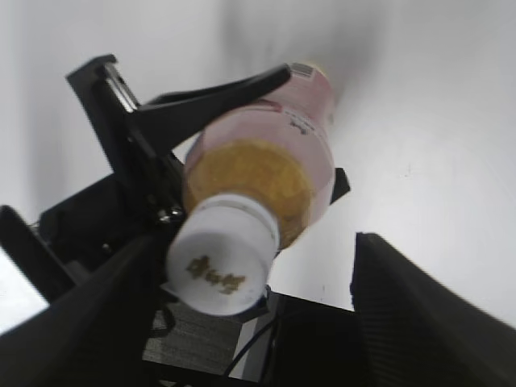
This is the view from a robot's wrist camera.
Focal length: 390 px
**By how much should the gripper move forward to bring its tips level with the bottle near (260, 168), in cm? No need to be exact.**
around 4 cm

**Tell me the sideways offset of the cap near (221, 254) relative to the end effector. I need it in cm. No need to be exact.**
left: 1 cm

